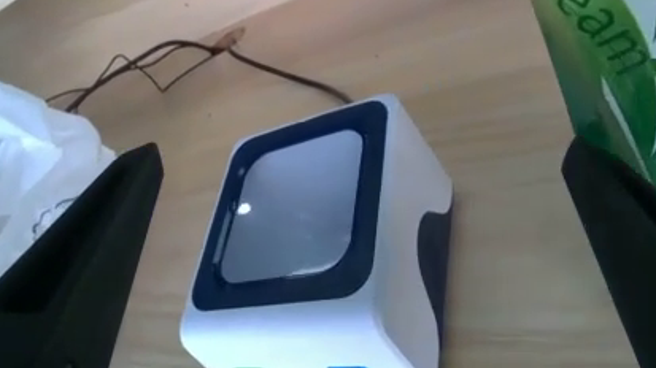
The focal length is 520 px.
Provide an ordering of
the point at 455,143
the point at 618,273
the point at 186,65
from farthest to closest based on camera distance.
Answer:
1. the point at 186,65
2. the point at 455,143
3. the point at 618,273

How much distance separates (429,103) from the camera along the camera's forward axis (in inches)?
12.17

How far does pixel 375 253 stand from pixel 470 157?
11.4 cm

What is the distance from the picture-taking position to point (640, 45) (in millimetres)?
91

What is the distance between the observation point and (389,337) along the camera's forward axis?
161 millimetres

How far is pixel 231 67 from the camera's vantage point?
0.516 meters

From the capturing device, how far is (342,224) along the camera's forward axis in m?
0.184

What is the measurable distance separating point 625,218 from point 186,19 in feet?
1.962

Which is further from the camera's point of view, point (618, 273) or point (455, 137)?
point (455, 137)

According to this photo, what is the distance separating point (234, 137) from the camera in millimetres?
410

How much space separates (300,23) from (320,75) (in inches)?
4.56

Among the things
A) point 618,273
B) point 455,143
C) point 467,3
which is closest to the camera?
point 618,273

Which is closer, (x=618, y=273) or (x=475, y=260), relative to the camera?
(x=618, y=273)

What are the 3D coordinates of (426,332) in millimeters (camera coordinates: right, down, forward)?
(35, 53, 185)

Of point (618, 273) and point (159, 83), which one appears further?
point (159, 83)

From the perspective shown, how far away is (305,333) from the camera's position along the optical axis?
0.166 m

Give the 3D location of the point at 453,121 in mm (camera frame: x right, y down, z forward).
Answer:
(69, -35, 287)

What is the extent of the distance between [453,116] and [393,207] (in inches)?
4.93

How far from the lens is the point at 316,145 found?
0.712ft

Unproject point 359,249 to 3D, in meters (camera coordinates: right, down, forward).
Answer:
(0.011, 0.022, 0.173)

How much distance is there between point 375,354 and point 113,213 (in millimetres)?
102

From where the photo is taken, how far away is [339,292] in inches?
6.55

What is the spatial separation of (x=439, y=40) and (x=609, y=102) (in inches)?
10.24
